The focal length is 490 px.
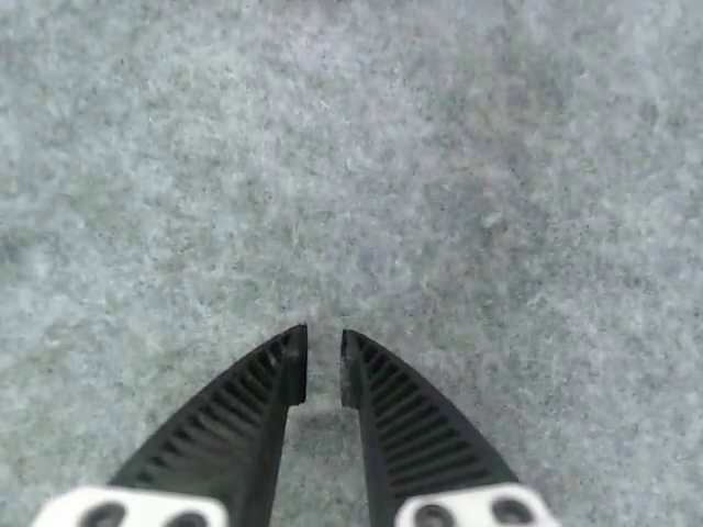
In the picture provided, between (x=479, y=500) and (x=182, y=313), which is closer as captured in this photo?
(x=479, y=500)

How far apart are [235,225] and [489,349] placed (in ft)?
0.26

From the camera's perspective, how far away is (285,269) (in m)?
0.14

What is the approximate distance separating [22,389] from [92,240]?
41 millimetres

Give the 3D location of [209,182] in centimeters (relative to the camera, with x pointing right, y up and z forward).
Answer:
(-4.2, 2.2, 13.6)

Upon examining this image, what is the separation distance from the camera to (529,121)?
0.15 metres

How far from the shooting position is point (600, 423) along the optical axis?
0.486 feet

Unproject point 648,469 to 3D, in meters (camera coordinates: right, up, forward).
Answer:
(0.087, -0.062, 0.150)

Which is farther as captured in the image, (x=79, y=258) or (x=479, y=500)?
(x=79, y=258)

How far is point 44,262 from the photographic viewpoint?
0.13 meters

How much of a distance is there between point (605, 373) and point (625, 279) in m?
0.03

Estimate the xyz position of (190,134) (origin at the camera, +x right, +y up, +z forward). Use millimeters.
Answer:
(-47, 36, 137)

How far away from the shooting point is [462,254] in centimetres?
14.5

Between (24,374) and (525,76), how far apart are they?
0.541 feet

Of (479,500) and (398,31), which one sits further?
(398,31)

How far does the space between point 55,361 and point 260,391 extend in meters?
0.06

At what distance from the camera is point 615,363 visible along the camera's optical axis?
15.0 cm

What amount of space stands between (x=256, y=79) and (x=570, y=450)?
5.52 inches

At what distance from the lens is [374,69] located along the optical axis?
149 millimetres

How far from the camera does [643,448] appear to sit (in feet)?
0.49

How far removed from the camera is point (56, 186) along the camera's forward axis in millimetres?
130
